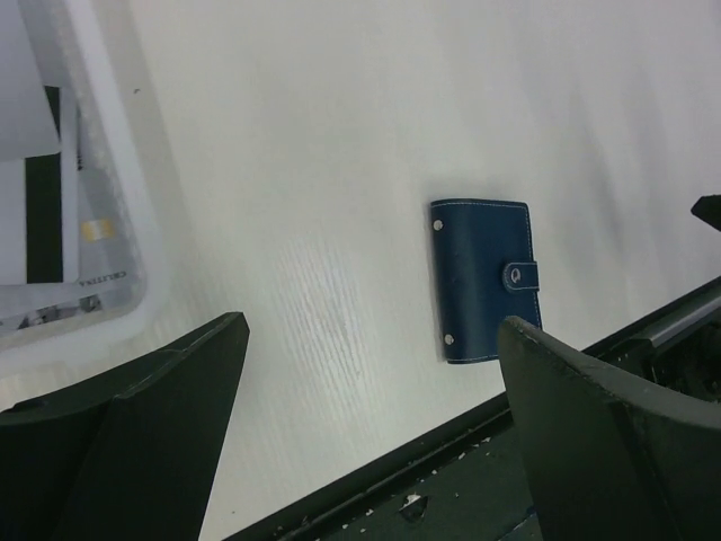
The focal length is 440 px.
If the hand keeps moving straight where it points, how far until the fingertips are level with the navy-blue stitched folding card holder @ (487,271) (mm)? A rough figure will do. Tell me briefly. 105mm.
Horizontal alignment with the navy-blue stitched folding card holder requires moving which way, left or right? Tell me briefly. Right.
